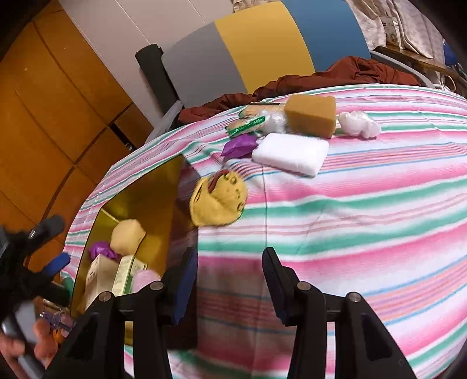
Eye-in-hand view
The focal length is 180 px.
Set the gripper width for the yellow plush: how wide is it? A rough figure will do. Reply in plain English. It's about 7 cm across.
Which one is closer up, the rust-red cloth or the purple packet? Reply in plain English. It looks like the purple packet is nearer.
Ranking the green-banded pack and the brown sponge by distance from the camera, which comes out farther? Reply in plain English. It's the green-banded pack.
